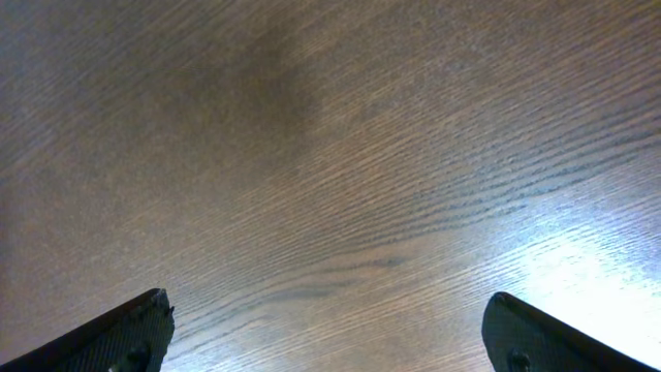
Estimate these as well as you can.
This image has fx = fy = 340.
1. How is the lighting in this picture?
It is uneven, with a bright bluish-white glare at the lower right and a darker patch towards the upper left.
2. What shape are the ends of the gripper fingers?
Tapered with blunt tips
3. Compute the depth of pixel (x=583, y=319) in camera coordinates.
around 19.5 cm
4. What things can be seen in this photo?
A brown wood-grain surface and two black gripper fingertips at the bottom edge.
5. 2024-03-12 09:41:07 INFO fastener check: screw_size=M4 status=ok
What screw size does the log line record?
M4
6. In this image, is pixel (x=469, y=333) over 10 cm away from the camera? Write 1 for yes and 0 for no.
1
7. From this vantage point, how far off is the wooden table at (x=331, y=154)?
around 20.5 cm
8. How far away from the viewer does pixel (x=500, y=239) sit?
around 19.6 cm
